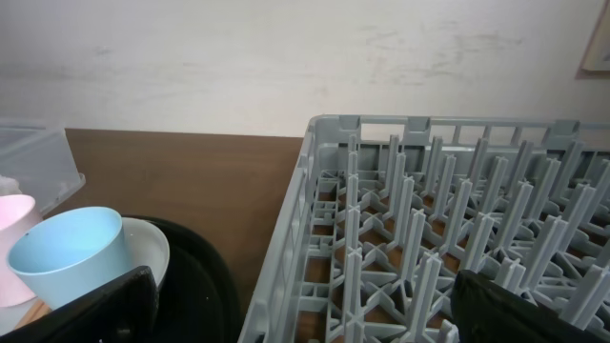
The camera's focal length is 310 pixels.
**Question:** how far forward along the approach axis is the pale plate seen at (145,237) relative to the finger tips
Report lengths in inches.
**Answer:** Roughly 8.7 in ahead of the tips.

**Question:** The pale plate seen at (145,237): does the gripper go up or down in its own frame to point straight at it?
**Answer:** It's down in the gripper's frame.

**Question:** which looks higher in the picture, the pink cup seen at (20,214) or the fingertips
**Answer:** The pink cup seen at (20,214) is higher in the picture.

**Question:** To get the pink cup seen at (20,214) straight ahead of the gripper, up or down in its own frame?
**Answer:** You'd move down.

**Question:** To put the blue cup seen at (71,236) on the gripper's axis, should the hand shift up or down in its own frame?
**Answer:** Shift down.

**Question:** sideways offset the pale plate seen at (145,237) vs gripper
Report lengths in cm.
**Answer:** Just about 18.5 cm to the left.

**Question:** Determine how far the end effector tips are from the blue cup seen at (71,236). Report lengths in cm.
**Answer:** That's about 26.3 cm.

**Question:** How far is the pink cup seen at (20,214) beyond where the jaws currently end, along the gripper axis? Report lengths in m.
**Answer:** Approximately 0.169 m.

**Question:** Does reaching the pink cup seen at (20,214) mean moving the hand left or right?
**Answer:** Easy: left.

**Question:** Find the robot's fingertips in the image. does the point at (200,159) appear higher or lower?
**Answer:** In the image, the point at (200,159) appears higher than the robot's fingertips.

